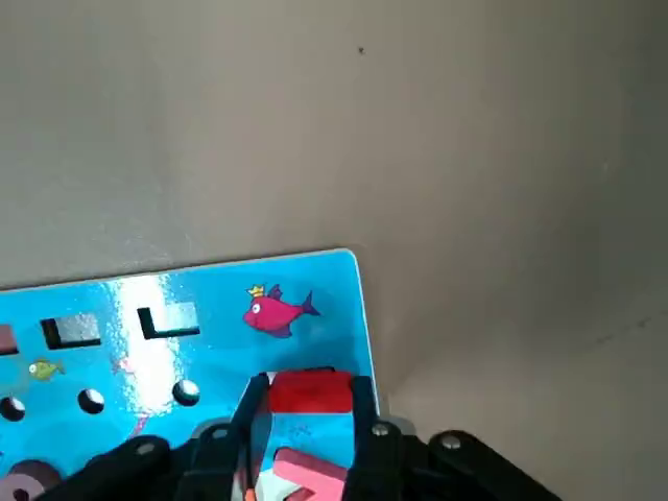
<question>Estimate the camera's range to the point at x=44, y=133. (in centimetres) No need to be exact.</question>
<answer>16 cm</answer>
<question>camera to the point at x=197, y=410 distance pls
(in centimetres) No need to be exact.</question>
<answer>18 cm</answer>
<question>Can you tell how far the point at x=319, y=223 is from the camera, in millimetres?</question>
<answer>157 mm</answer>
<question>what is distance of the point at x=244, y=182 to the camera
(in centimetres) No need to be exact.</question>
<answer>16 cm</answer>
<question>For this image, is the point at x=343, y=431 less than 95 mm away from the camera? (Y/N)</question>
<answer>N</answer>
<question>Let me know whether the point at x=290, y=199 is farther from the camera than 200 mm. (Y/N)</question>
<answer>N</answer>
